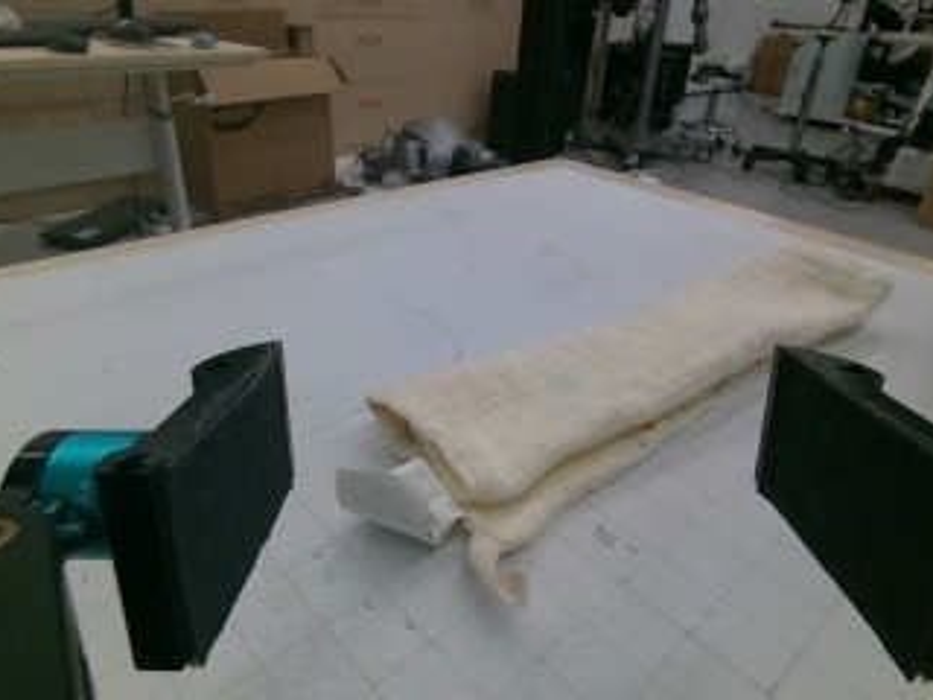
- Taking the cloth located at <619, 386> as the fixed target, in which direction, right or left, must the white tag travel within the frame?
= right
- Image question: is the white tag up or down from the cloth located at <619, 386>?
= down
